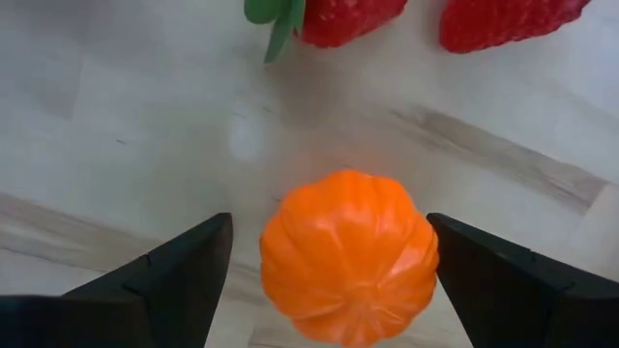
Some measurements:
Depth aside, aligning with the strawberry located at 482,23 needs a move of 1.3 inches to the right and 2.5 inches up.
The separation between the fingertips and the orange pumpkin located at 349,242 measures 1.3 inches.
